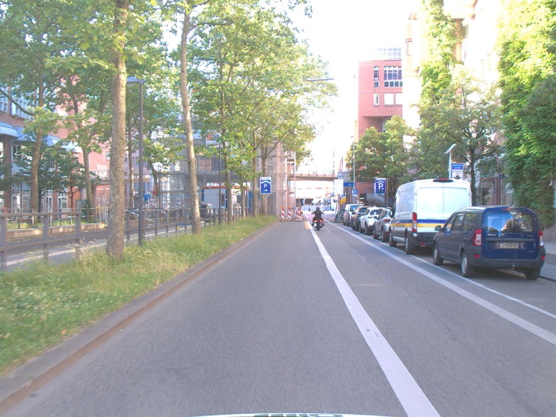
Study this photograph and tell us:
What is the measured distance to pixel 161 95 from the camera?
56.1 m

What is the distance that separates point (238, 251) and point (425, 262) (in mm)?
6230

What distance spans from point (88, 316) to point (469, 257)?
919 cm

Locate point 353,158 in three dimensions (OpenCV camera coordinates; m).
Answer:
(7.94, -4.99, 58.79)

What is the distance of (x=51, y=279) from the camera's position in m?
8.26

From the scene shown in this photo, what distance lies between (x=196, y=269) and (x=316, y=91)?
39.7 metres

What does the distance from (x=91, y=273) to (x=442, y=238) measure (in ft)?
31.3

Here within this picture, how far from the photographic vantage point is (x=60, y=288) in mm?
8216

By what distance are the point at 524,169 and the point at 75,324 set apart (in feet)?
80.0

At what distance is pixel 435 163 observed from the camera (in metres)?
39.7

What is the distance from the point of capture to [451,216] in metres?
15.1

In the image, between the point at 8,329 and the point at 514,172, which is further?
the point at 514,172

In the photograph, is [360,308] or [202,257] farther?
[202,257]

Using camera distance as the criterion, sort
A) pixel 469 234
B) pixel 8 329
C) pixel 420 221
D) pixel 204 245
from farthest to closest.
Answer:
pixel 420 221 > pixel 204 245 > pixel 469 234 > pixel 8 329

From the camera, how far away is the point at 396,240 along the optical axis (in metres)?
23.2

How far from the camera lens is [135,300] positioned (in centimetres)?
833

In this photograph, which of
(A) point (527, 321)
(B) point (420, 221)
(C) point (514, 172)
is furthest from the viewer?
(C) point (514, 172)

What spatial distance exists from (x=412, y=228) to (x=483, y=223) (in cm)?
630

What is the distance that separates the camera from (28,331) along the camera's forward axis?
18.8ft

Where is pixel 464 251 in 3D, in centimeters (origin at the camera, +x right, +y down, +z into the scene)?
(447, 97, 1354)

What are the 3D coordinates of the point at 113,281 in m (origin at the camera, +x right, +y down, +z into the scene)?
(-2.80, 1.18, 9.53)

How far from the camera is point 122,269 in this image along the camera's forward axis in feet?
35.9

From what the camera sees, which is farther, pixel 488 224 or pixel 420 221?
pixel 420 221
